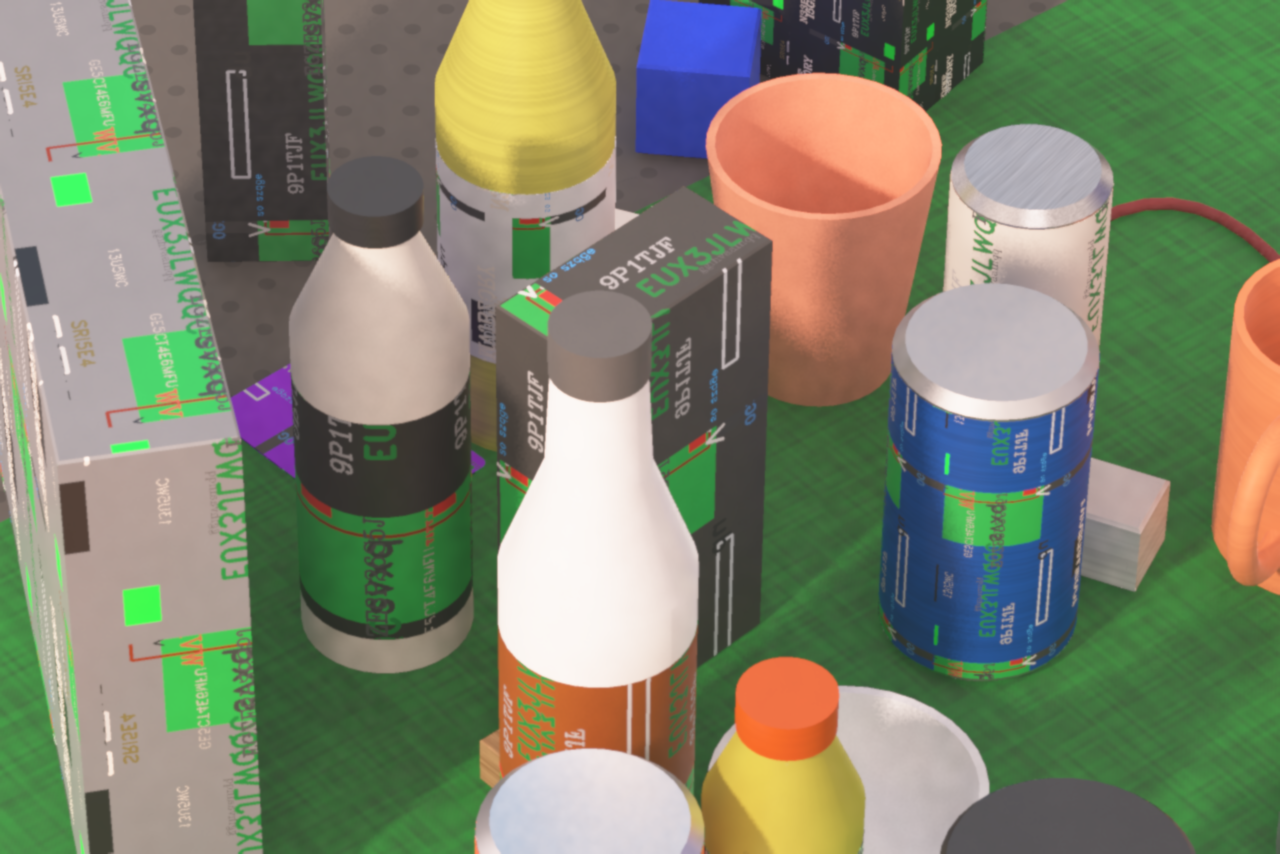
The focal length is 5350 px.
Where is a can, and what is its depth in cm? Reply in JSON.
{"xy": [986, 480], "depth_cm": 169.5}
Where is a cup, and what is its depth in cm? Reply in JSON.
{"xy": [829, 221], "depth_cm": 179.1}
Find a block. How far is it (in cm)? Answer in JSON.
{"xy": [692, 72], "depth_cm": 193.7}
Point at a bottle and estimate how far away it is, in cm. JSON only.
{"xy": [382, 432], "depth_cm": 168.9}
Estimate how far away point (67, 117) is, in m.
1.645
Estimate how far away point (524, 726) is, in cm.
161.4
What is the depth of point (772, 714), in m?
1.548
